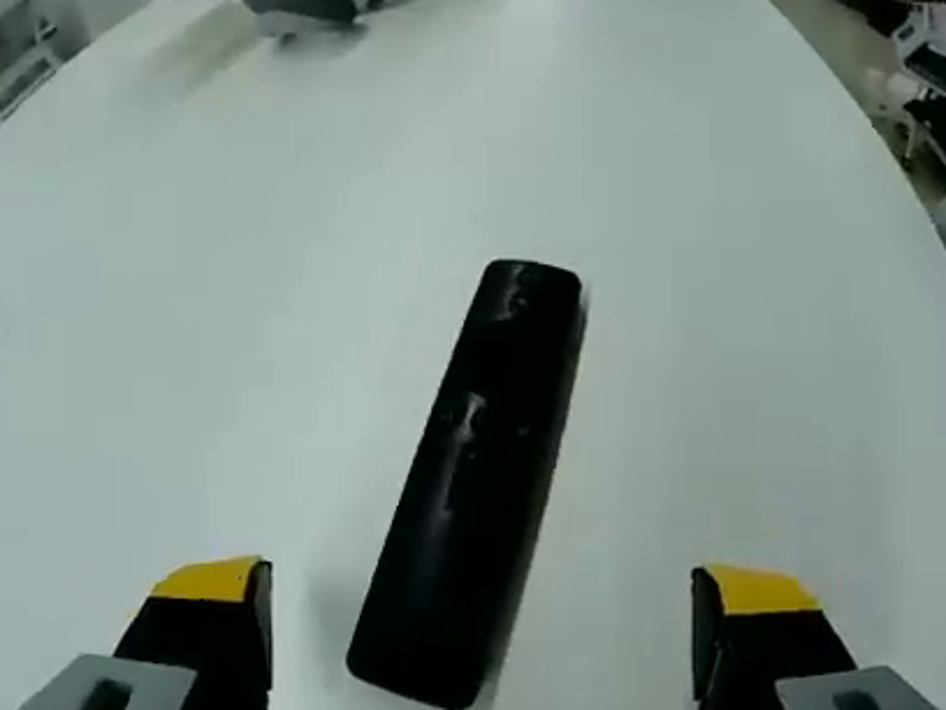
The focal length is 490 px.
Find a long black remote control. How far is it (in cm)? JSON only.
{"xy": [434, 609], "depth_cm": 11.9}
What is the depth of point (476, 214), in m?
0.22
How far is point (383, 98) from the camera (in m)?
0.29
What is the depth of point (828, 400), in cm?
16.3
